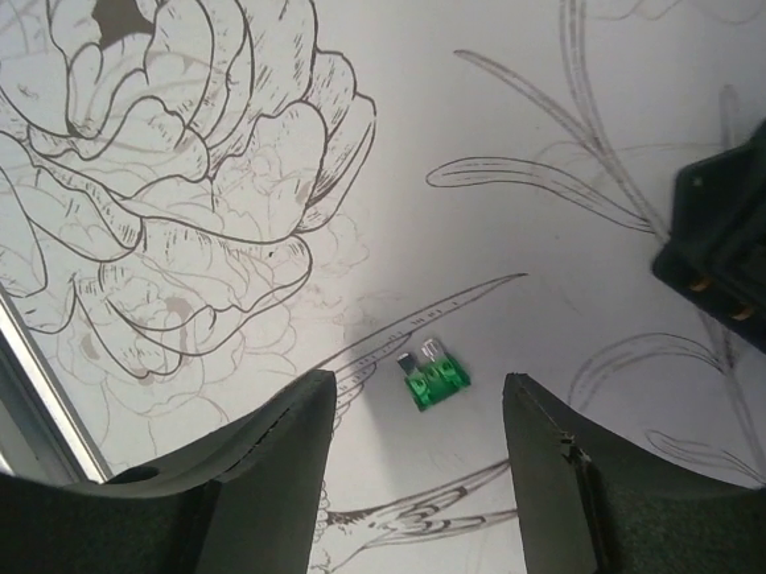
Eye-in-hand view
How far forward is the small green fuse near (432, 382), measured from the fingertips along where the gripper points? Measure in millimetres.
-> 9 millimetres.
